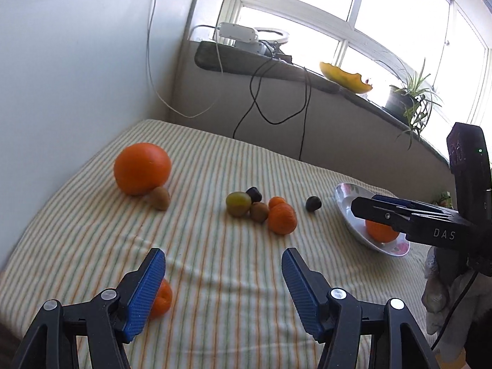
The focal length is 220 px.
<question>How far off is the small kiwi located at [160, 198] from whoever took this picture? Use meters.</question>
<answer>About 0.245 m from the camera.</answer>
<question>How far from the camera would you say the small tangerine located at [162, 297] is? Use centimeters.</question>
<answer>14.7 cm, roughly.</answer>
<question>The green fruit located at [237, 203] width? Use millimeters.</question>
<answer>It measures about 32 mm.</answer>
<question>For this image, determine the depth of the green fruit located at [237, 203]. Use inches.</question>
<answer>Around 10.5 in.</answer>
